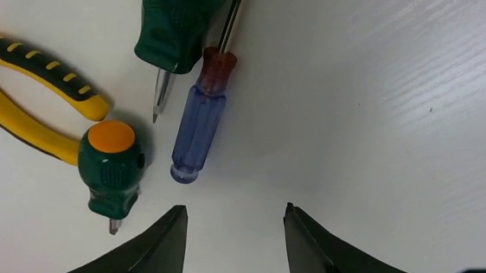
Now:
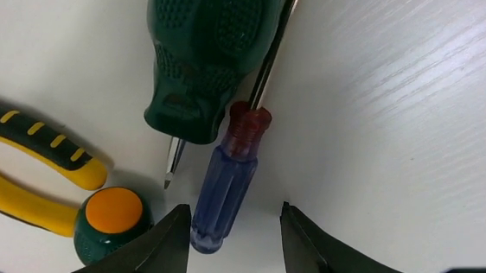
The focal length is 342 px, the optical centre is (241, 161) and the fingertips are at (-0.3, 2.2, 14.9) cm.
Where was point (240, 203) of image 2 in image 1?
[212, 136]
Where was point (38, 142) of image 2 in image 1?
[54, 76]
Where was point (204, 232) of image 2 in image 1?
[181, 163]
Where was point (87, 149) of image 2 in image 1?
[93, 89]
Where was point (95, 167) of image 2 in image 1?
[98, 101]
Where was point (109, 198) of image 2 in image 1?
[108, 126]
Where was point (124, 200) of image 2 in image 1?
[120, 130]
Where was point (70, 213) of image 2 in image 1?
[77, 145]
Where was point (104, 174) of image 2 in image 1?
[105, 109]
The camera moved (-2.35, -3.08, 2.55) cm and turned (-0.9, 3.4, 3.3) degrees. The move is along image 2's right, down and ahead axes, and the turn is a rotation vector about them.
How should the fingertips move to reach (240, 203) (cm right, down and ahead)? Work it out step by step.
In image 1: (212, 136)
Lens distortion: small
Corrected for the turn = (212, 136) rotated by (0.9, -3.4, -3.3) degrees = (190, 133)
Parallax in y = 133 − 203 = -70 px
Pixels from centre = 133 − 161 = -28 px
Depth = (focal length × move down − pixels from centre × move ahead) / parallax = (342 × (-3.08) − (-28) × 2.55) / (-70) = (-1053.36 − (-71.4)) / (-70) = -981.96 / (-70) = 14.0 cm
Right of the camera = (x − centre x) × depth / focal length = (240 − 241) × 14.0 / 342 = 0.0 cm
Down from the camera = (y − centre y) × depth / focal length = (203 − 161) × 14.0 / 342 = 1.7 cm
From the fingertips = (right, down, depth) − fingertips = (0.0, 1.7, 14.0) − (-0.3, 2.2, 14.9) = (0.3, -0.5, -0.9) cm
Would the fingertips close on that exact spot? yes
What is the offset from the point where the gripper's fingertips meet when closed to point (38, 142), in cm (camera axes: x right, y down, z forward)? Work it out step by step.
In image 1: (54, 76)
Lens distortion: small
Corrected for the turn = (54, 76) rotated by (0.9, -3.4, -3.3) degrees = (21, 79)
Parallax in y = 79 − 142 = -63 px
Pixels from centre = 79 − 161 = -82 px
Depth = (focal length × move down − pixels from centre × move ahead) / parallax = (342 × (-3.08) − (-82) × 2.55) / (-63) = (-1053.36 − (-209.1)) / (-63) = -844.26 / (-63) = 13.4 cm
Right of the camera = (x − centre x) × depth / focal length = (38 − 241) × 13.4 / 342 = -8.0 cm
Down from the camera = (y − centre y) × depth / focal length = (142 − 161) × 13.4 / 342 = -0.7 cm
From the fingertips = (right, down, depth) − fingertips = (-8.0, -0.7, 13.4) − (-0.3, 2.2, 14.9) = (-7.7, -2.9, -1.5) cm
Would the fingertips close on that exact spot? no
